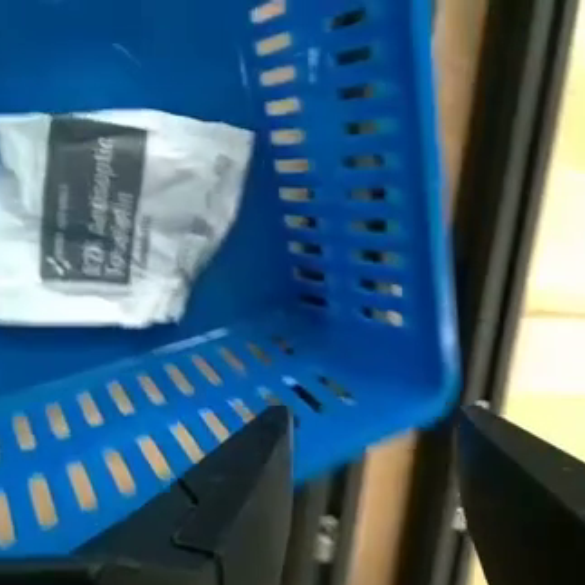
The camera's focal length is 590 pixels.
Relative to my fingers, the blue bin at pixel <98, 399> is on my left.
The forward distance from the fingertips along the gripper's axis to the blue bin at pixel <98, 399> is 2.7 cm.
